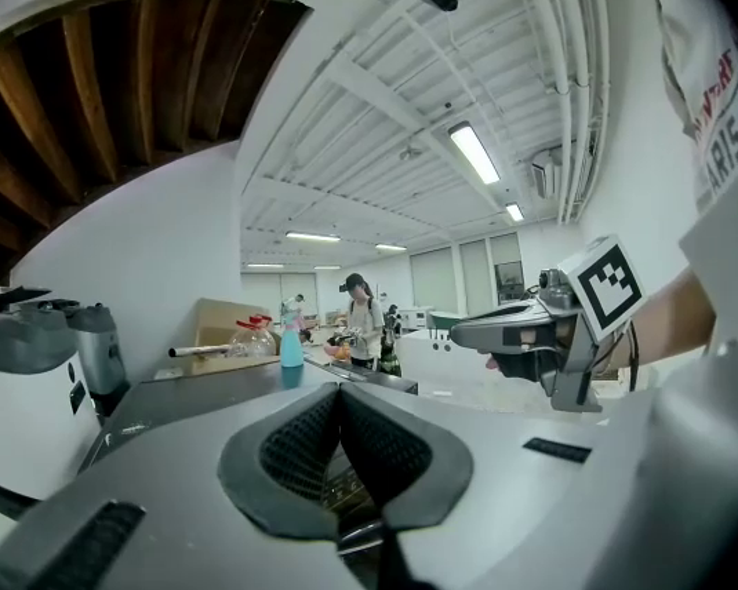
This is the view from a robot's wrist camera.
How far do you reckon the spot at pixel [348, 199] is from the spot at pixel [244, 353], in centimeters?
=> 284.2 centimeters
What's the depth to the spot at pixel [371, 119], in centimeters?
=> 151.9 centimeters
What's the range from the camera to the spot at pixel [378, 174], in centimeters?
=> 248.5 centimeters
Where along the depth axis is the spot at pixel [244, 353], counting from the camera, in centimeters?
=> 88.8 centimeters
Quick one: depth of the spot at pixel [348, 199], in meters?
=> 3.064 meters
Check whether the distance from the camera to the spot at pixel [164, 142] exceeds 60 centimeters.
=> yes
